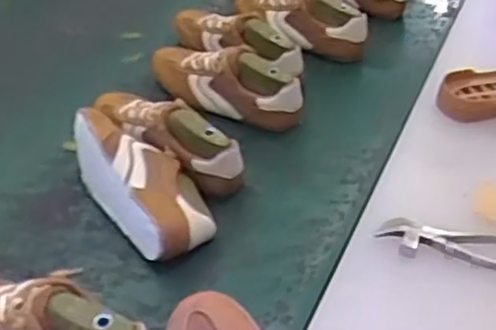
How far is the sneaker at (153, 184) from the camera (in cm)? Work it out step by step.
Edges: (77, 110), (196, 248)
True size across the line of sight ≈ 20.9 cm
Size in pixels = √((196 - 77)² + (248 - 110)²) = 182 px
Focal length ≈ 700 px
Distance from the camera = focal length · true size / size in pixels = 700 · 20.9 / 182 = 80.4 cm
